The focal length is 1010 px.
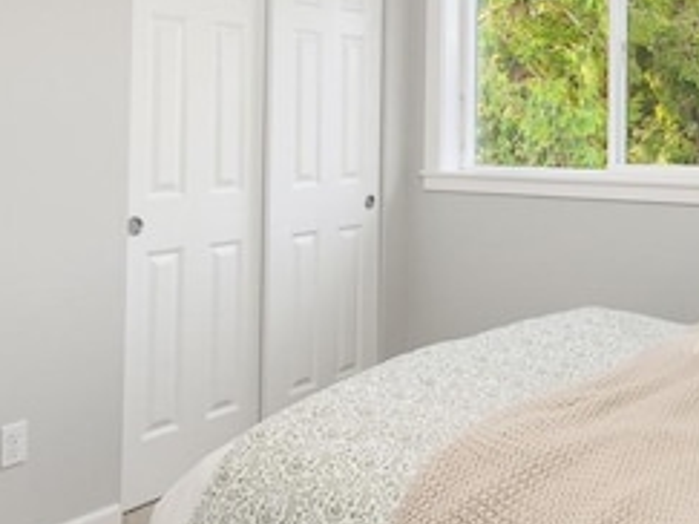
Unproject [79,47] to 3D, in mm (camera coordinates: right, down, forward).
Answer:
(-773, -635, 3185)

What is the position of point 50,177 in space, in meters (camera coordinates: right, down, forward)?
(-0.84, -0.25, 3.15)

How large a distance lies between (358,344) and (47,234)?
4.87 feet

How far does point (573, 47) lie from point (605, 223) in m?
0.73

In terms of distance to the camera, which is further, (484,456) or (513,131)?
(513,131)

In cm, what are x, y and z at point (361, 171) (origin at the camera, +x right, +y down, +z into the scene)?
(6, -37, 417)

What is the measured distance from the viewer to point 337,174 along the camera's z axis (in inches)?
160

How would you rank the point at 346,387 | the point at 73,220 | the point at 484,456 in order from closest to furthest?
the point at 484,456 < the point at 346,387 < the point at 73,220

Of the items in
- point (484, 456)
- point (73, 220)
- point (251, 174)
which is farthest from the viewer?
point (251, 174)

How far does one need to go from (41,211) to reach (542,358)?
1561mm

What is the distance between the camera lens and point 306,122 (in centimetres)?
391

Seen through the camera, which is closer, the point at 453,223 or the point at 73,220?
the point at 73,220

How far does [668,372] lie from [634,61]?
1.89 metres

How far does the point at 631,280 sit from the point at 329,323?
4.00ft

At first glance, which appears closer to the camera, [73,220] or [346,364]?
[73,220]

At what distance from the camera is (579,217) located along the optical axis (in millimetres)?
3764

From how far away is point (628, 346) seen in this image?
2522mm

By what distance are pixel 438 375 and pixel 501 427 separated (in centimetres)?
44

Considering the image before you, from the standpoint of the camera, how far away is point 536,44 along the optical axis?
4001 mm

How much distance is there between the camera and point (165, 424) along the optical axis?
3556 millimetres

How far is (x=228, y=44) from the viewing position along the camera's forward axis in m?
3.67

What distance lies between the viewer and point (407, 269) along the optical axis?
4.34 metres

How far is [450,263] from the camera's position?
13.7ft
